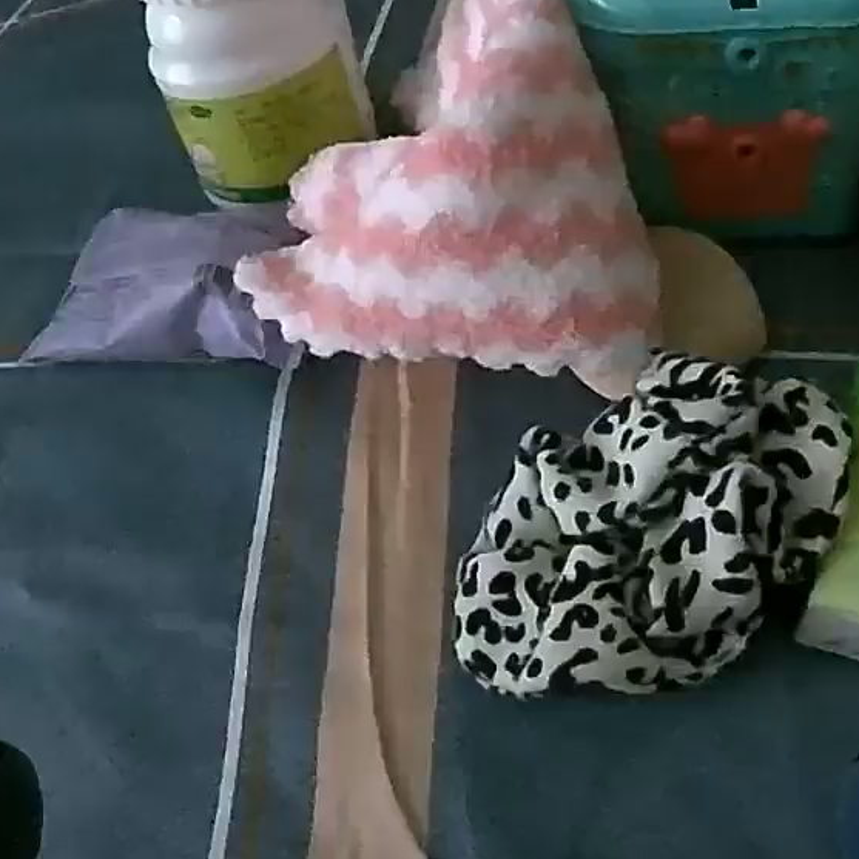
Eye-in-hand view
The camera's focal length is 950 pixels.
### Suppose another picture is butted against this photo's left edge. Is the black-and-white spotted scrunchie nearer that shared border than the opposite edge?
no

### If I flick the black-and-white spotted scrunchie sideways toward whichever left-or-right border of the image is farthest, does it go right or left?
left

